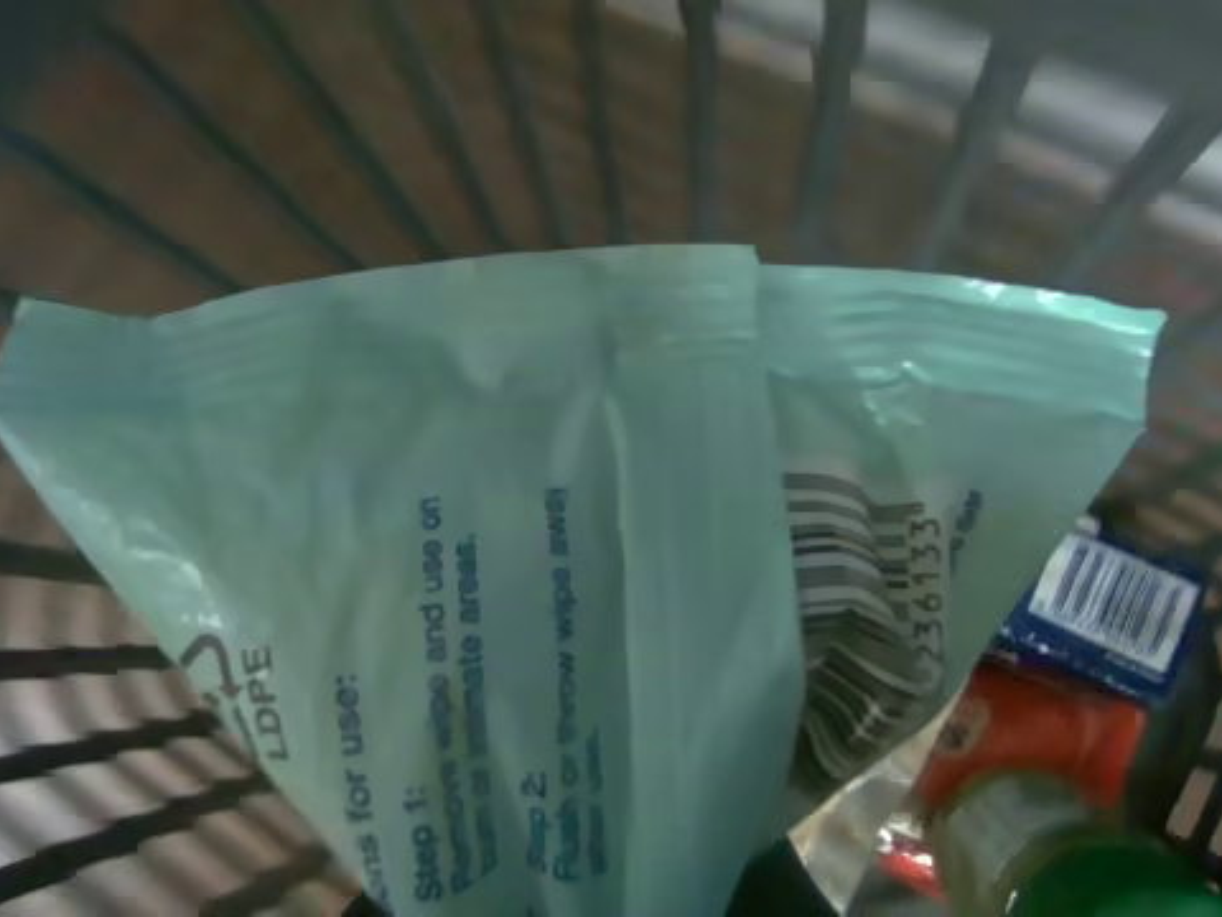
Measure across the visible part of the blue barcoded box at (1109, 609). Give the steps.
Real size ≈ 4.5 cm
Edges: (1078, 675), (1137, 553)
Size in the image = √((1137 - 1078)² + (675 - 553)²) = 136 px
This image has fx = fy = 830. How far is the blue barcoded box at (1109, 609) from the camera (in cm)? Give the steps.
Distance from the camera = focal length · real size / size in the image = 830 · 4.5 / 136 = 27.5 cm
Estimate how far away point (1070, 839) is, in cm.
24.6
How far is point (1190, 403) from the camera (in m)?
0.24
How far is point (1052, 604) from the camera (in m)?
0.27
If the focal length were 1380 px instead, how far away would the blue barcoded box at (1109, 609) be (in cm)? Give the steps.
Distance from the camera = focal length · real size / size in the image = 1380 · 4.5 / 136 = 45.7 cm
